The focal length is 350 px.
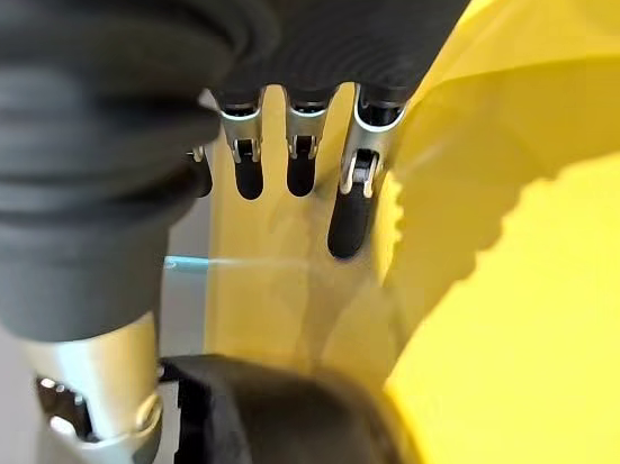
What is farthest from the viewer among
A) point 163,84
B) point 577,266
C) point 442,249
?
point 442,249

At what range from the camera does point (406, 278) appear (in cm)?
15.7

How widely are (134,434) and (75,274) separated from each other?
0.058 metres

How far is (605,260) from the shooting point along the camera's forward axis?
10.1 centimetres

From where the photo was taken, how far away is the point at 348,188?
0.490ft

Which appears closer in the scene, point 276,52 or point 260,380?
point 276,52

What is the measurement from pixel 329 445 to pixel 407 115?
0.489 ft

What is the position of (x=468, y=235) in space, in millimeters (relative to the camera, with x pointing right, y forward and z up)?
(56, 133, -1)

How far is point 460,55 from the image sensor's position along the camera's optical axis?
0.153 meters

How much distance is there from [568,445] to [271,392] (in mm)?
99

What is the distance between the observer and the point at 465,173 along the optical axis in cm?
13.9

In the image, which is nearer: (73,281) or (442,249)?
(73,281)

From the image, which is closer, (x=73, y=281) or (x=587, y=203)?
(x=73, y=281)

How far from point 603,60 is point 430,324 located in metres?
0.101

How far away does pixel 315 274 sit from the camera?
21.9cm

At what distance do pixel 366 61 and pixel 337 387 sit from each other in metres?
0.151

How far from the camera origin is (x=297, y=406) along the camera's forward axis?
0.459ft

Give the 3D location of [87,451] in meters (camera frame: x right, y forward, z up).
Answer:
(-0.058, 0.085, -0.057)

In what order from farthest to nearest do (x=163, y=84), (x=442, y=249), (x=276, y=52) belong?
(x=442, y=249) > (x=276, y=52) > (x=163, y=84)

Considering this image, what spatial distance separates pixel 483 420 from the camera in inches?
4.96

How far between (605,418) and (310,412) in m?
0.092

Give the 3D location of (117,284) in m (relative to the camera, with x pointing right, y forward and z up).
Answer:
(-0.036, 0.064, -0.010)

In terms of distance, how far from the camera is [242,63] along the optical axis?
74 mm
